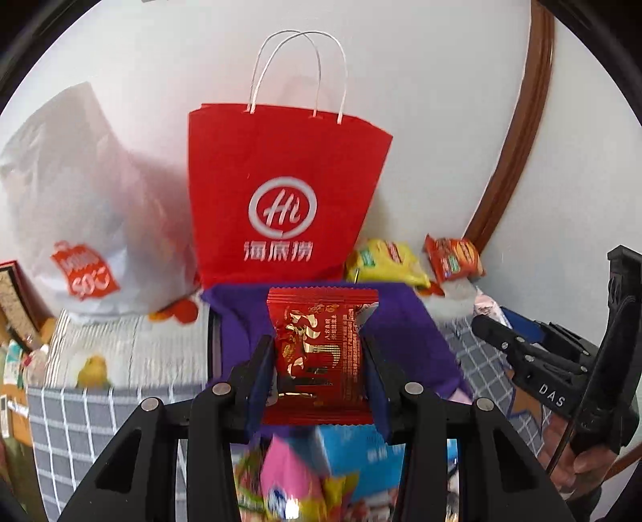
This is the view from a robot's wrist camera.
What's the 3D distance the surface at column 349, row 119 to the surface at column 307, row 239? Round it. Answer in a sentence.
The segment joining the surface at column 349, row 119 and the surface at column 307, row 239 has a length of 19 centimetres.
What is the distance between the camera and the surface at column 323, row 218? Round it. Answer in a sentence.
The range from the camera to the surface at column 323, row 218 is 31 centimetres.
Quick check: how far is the surface at column 342, row 363 from the surface at column 285, row 335? Round it. Answer in a sentence.
The straight-line distance between the surface at column 342, row 363 and the surface at column 285, row 335 is 3 centimetres.
Tell which is farther away: the surface at column 225, row 259 or the surface at column 342, row 363. Answer in a sentence.
When the surface at column 225, row 259 and the surface at column 342, row 363 are compared by camera distance, the farther is the surface at column 225, row 259.
Estimate how far from the lens the surface at column 269, row 396 is. Round it. Answer in a sentence.
The surface at column 269, row 396 appears at a camera distance of 10 centimetres.
Along the viewing direction, how far away is the surface at column 285, row 335? Round it. Answer in a sentence.
Relative to the camera, the surface at column 285, row 335 sits at a depth of 11 centimetres.
